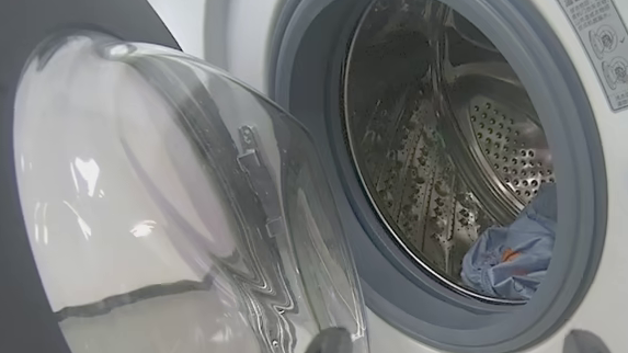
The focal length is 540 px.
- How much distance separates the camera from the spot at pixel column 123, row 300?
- Around 0.248 metres.
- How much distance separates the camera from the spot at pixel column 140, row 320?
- Looks like 0.250 metres.
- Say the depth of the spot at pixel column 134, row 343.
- Estimated at 0.244 metres.
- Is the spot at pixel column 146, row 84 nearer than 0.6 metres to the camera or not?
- Yes.
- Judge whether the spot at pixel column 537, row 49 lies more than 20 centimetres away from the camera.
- Yes.
